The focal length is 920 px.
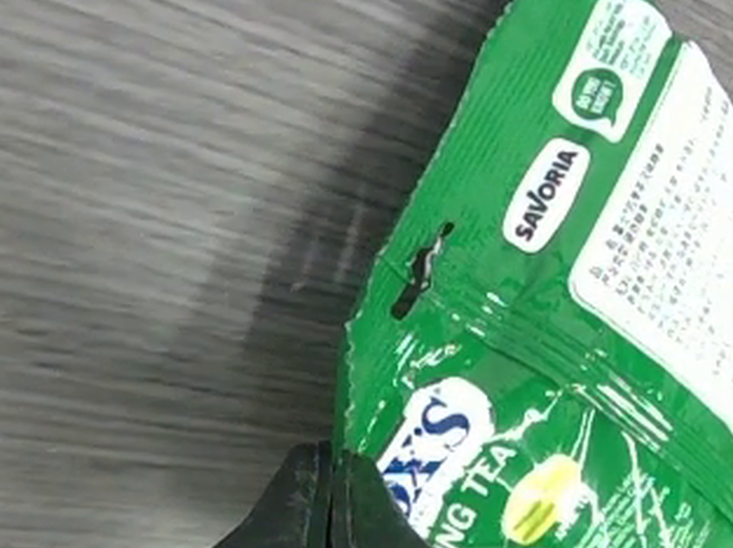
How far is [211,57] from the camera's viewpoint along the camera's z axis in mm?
149

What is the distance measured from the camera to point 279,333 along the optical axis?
0.161 meters

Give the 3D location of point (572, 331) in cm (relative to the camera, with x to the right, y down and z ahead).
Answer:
(3.6, 1.0, 16.0)

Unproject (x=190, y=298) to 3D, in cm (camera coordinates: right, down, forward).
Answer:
(-2.9, 0.4, 15.2)

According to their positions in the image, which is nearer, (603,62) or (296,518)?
(296,518)

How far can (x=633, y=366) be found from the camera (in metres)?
0.166

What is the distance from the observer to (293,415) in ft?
0.539

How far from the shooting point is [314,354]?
16.5cm

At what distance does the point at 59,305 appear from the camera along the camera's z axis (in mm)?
141

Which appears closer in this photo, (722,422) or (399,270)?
(399,270)

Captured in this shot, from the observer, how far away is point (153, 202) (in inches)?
5.79

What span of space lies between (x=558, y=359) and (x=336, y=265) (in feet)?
0.139

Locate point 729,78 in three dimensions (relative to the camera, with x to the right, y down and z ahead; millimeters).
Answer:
(80, -43, 209)

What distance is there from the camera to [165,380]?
0.496ft

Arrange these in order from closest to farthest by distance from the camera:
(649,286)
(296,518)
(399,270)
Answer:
(296,518) → (399,270) → (649,286)

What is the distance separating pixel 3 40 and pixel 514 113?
82 millimetres

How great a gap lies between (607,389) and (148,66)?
0.095 metres

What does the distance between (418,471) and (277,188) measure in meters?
0.053

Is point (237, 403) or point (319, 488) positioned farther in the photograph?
point (237, 403)

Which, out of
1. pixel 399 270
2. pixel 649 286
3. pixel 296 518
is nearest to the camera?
pixel 296 518

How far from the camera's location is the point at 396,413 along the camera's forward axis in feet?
0.486

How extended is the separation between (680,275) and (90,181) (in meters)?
0.106

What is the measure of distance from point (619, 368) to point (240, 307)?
0.068 metres
